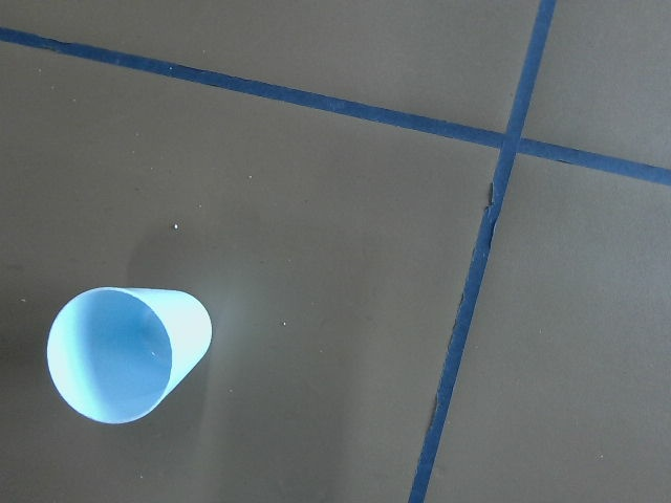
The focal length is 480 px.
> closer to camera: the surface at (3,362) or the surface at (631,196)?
the surface at (631,196)
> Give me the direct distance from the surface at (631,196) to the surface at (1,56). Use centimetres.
46.1 cm
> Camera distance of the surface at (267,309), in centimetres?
34.4 cm
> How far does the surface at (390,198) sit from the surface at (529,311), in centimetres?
12.0 cm
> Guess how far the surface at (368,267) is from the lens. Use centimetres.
33.4 cm
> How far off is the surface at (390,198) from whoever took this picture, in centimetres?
33.2 cm
